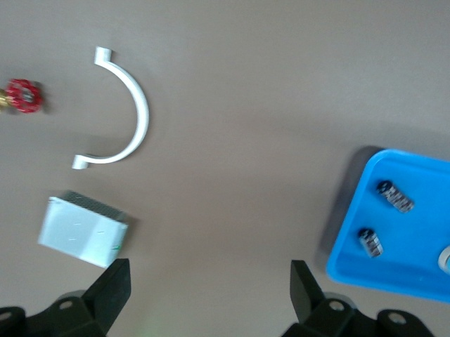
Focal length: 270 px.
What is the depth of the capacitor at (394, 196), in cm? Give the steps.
Actual size ≈ 7.1 cm
Opposite edges: (379, 182), (410, 210)
Apparent size = √((410 - 379)² + (210 - 182)²) = 42 px
Distance from the camera = focal length × actual size / apparent size = 270 × 7.1 / 42 = 45.6 cm
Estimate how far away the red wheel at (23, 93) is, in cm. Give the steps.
Actual size ≈ 5.0 cm
Opposite edges: (23, 79), (23, 112)
Apparent size = 112 - 79 = 33 px
Distance from the camera = focal length × actual size / apparent size = 270 × 5.0 / 33 = 40.9 cm
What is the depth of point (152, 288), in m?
0.546
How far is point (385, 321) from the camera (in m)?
0.094
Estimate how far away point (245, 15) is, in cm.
40.3
